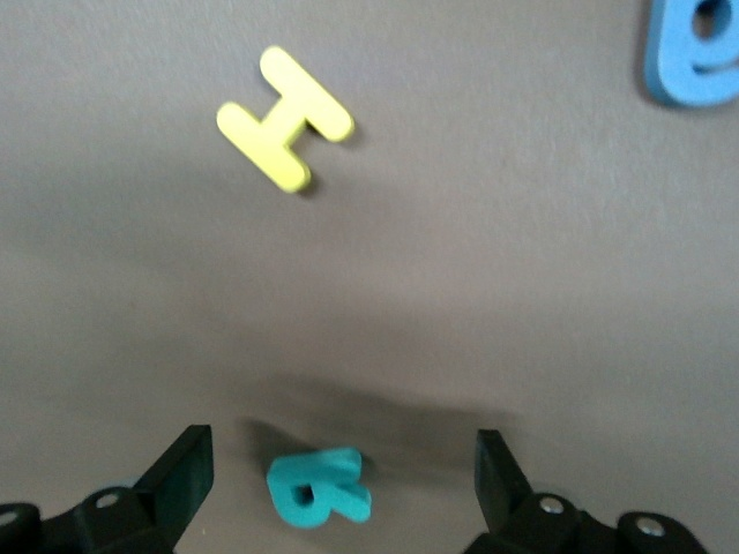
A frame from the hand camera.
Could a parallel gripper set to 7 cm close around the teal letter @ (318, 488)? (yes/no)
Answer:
yes
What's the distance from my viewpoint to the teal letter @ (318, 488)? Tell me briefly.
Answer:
The camera sees the teal letter @ (318, 488) at a depth of 15.6 cm.
